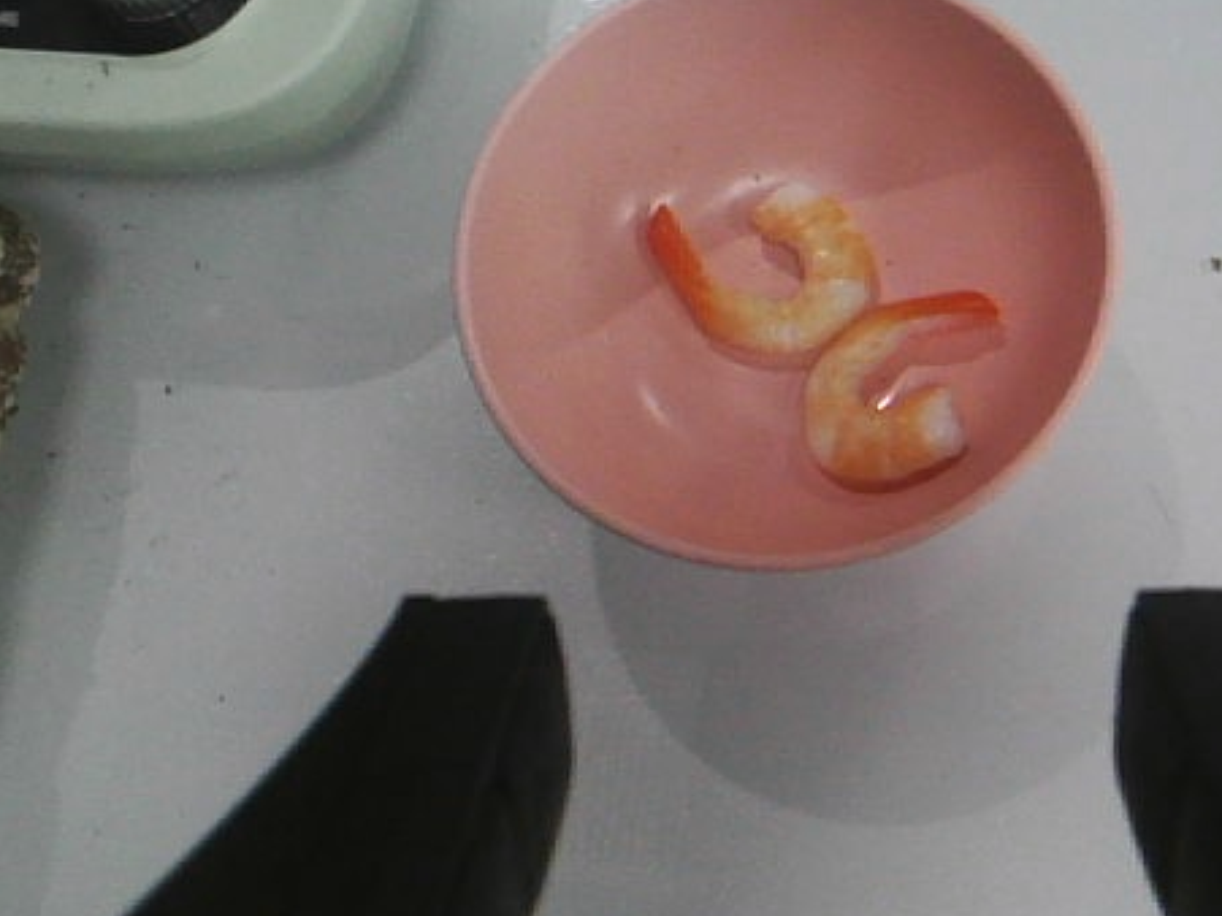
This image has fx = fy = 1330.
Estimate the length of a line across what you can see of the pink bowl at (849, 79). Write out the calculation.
Actual span: about 13.3 cm
Edge pixels: (558, 490), (1012, 36)
Span in the image = sqrt((1012 - 558)^2 + (490 - 36)^2) = 642 px
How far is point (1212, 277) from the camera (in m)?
0.324
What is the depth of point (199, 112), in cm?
28.9
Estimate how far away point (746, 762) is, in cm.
29.4
